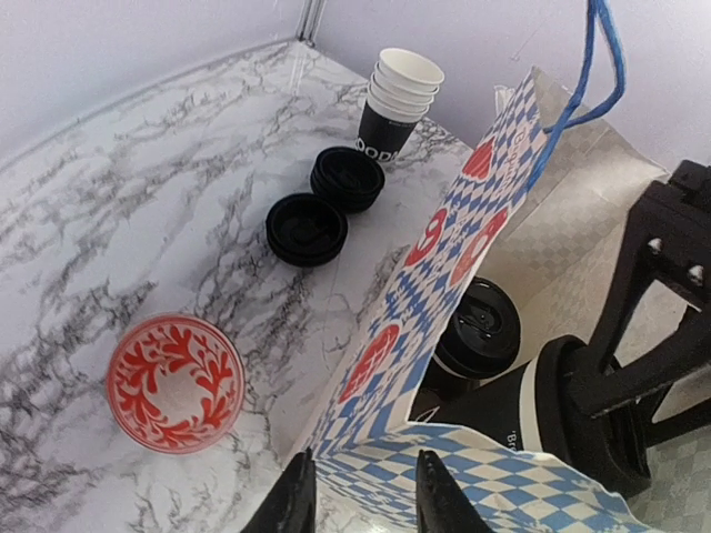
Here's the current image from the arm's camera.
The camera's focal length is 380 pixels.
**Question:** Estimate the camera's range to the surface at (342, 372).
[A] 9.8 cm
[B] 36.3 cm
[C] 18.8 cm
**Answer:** [B]

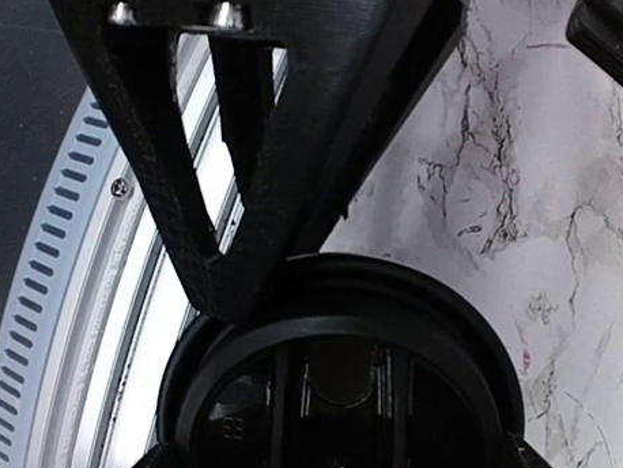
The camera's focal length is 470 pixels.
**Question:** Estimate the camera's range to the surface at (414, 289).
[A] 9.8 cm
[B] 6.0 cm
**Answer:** [A]

